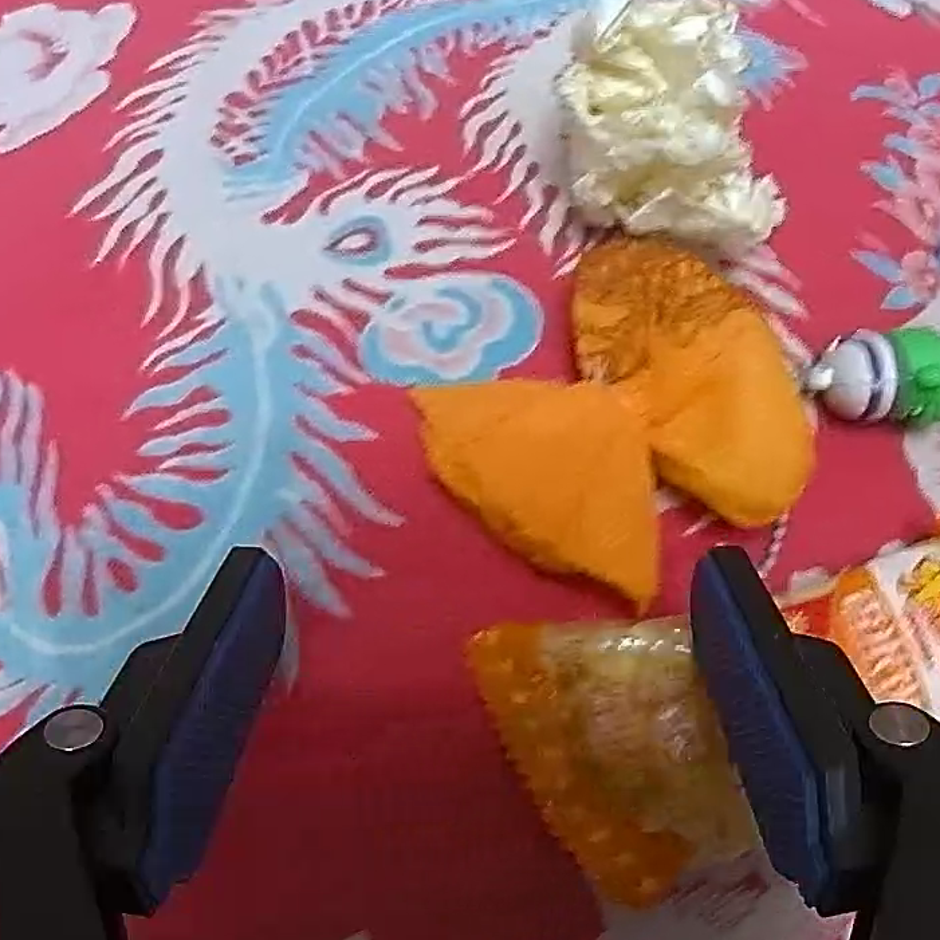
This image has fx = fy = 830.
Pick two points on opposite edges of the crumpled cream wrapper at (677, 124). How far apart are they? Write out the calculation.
Real span ≈ 3.9 cm
Opposite edges: (566, 147), (741, 112)
Apparent span = √((741 − 566)² + (147 − 112)²) = 178 px
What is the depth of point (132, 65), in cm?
21.5
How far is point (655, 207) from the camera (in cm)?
16.4
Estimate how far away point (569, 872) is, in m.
0.115
